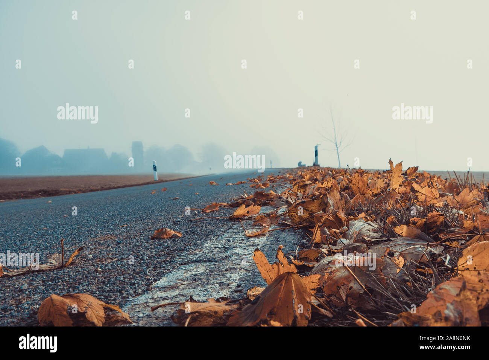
If I'm looking through this camera, how far away is the fallen leaf at pixel [81, 305]? Roughly is fine.
Answer:
It's about 422 millimeters away.
